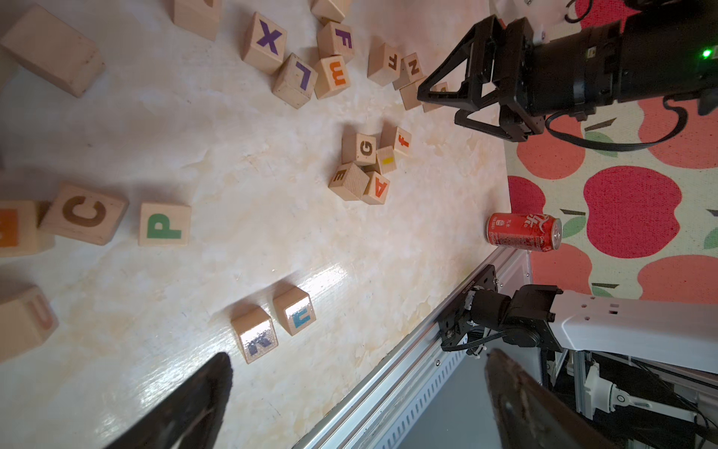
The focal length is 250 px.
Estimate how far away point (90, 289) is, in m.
0.179
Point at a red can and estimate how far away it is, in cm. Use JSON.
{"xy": [532, 231], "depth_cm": 45.1}
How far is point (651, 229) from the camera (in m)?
0.486
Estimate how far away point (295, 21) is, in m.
0.263
